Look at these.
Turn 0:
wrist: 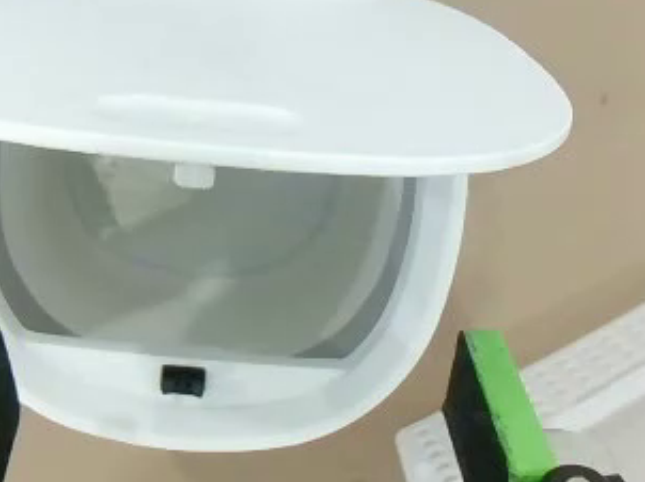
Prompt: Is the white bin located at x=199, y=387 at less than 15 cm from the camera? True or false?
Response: false

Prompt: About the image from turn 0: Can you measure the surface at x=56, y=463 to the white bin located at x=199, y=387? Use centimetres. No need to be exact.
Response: Roughly 18 cm.

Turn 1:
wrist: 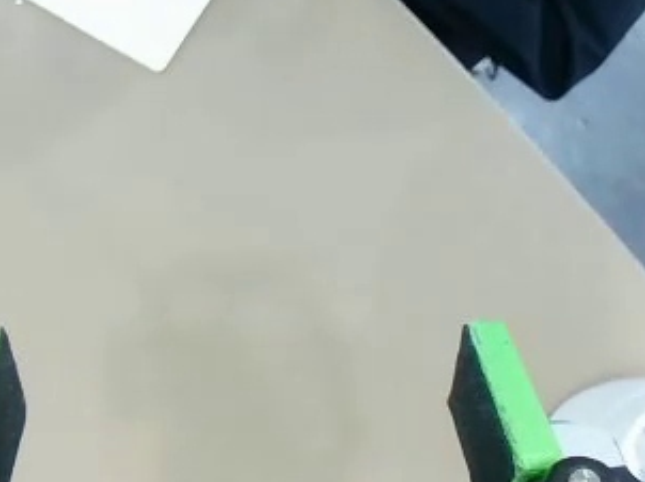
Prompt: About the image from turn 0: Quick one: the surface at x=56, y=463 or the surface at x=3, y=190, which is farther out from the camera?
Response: The surface at x=56, y=463 is deeper.

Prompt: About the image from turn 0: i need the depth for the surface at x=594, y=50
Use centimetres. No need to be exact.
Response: I'd estimate 33 cm.

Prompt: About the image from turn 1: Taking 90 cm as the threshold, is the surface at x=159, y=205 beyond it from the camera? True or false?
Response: false

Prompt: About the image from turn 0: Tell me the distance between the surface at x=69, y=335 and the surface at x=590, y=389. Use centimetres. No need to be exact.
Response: Roughly 20 cm in a straight line.

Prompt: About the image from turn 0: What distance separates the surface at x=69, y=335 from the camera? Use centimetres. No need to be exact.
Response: I'd estimate 21 cm.

